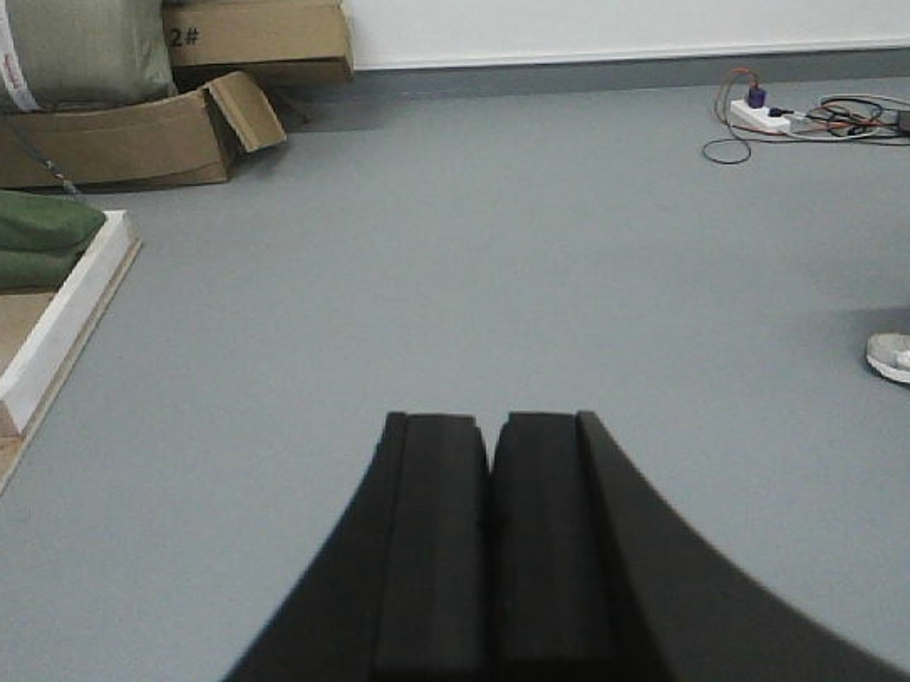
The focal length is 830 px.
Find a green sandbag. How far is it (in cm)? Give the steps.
Pixel: (15, 238)
Edges: (30, 195), (30, 287)
Size in pixels = 287 - 195 = 92 px
Real size ≈ 19.4 cm
Distance = focal length · real size / size in pixels = 830 · 19.4 / 92 = 175.0 cm
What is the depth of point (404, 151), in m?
2.403
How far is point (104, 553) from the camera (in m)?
1.218
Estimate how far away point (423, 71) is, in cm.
268.9
